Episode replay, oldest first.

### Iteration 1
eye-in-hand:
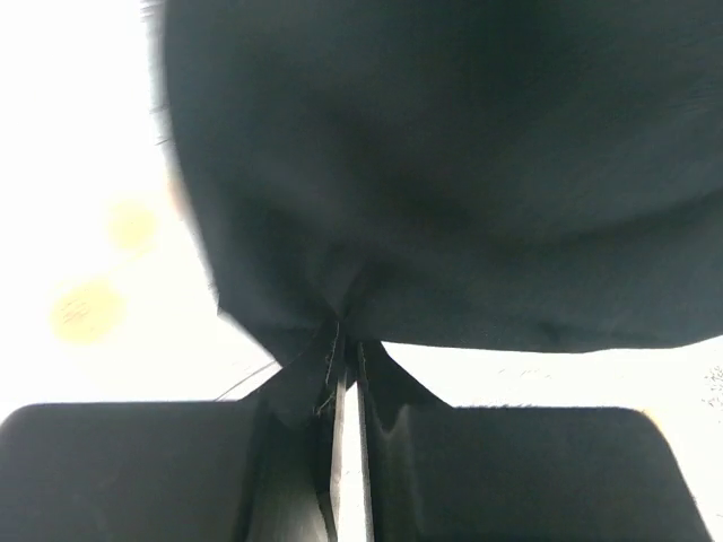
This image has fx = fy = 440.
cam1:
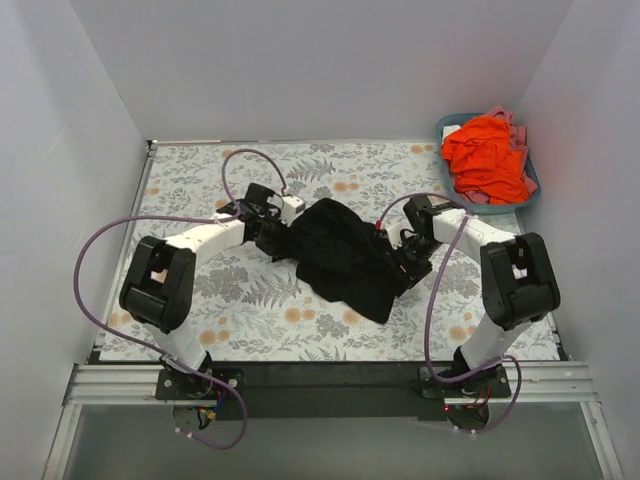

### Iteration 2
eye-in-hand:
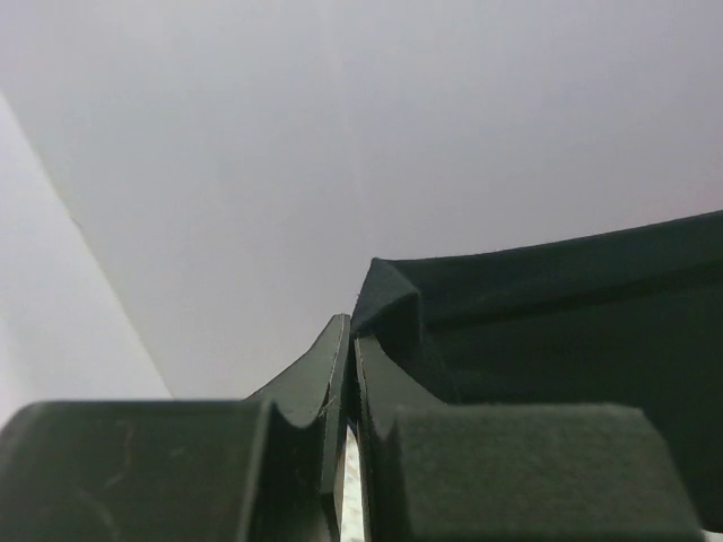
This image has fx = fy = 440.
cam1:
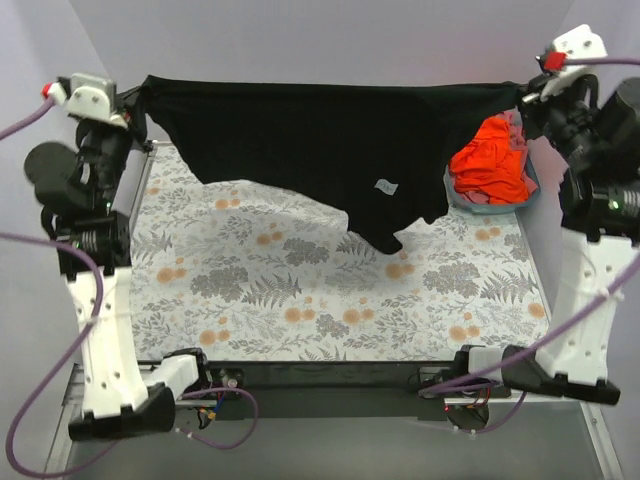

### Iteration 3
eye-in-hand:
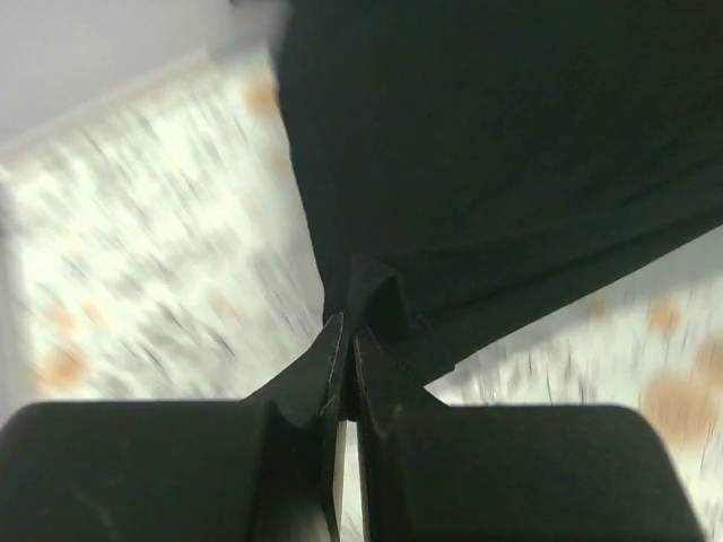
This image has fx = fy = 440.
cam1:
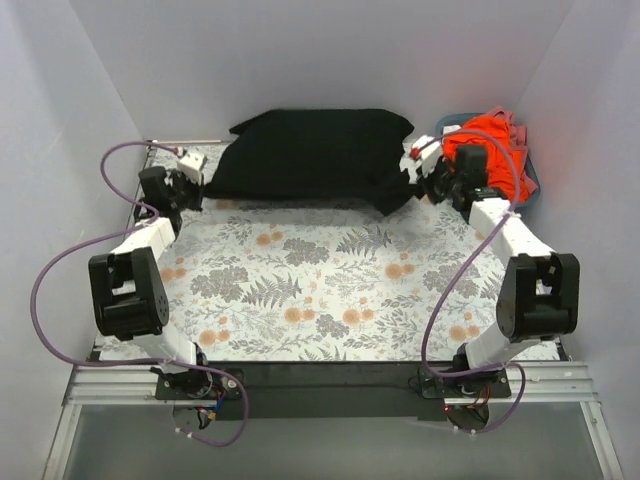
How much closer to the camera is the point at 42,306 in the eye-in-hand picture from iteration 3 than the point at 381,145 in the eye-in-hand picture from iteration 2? 258 mm.
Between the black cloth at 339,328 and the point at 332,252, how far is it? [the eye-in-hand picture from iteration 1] 35 mm.
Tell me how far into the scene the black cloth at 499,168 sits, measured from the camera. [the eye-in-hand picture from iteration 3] 287 mm.
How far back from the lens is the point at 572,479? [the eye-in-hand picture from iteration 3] 30 mm.
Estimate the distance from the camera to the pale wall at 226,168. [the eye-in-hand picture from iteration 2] 567 mm.
